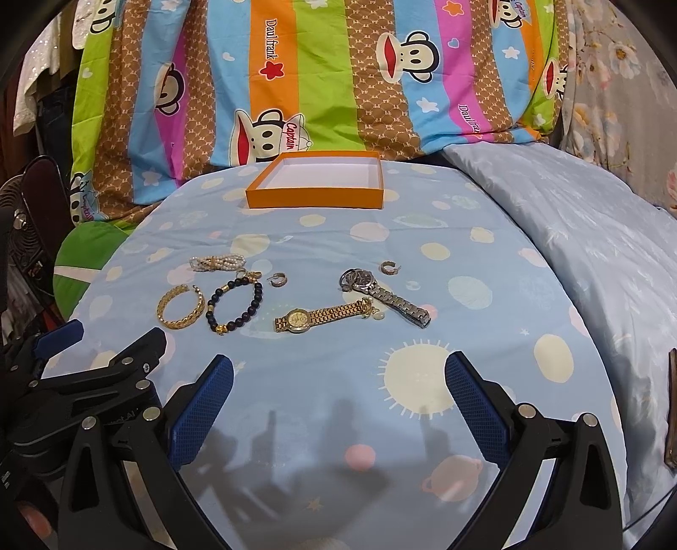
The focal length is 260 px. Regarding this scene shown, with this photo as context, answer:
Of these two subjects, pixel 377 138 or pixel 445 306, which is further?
pixel 377 138

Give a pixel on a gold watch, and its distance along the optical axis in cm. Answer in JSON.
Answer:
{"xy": [326, 315], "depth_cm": 22.7}

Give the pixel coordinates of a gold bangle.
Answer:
(181, 307)

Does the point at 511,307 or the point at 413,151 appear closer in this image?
the point at 511,307

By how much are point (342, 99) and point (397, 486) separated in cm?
74.1

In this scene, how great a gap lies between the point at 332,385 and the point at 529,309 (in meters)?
0.21

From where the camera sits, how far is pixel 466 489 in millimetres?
119

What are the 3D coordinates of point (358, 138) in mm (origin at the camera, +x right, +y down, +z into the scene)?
(46, -370, 593)

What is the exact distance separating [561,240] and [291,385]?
1.209 feet

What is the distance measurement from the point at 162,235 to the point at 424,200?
427 mm

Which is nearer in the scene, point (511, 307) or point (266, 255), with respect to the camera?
point (511, 307)

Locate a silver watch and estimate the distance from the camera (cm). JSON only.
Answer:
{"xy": [383, 294], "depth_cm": 24.2}

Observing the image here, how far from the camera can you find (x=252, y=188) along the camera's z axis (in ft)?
1.25

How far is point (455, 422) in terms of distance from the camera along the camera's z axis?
6.12 inches

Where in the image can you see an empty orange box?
(317, 183)

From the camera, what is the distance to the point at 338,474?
0.449 feet

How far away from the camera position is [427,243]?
30.2 cm

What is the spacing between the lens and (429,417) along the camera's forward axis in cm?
16.1

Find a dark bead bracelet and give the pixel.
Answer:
[237, 305]

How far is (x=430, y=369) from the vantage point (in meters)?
0.19

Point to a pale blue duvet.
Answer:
(571, 237)

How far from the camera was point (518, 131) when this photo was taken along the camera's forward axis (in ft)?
2.01

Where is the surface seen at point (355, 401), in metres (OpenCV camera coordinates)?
(0.011, 0.083, 0.174)
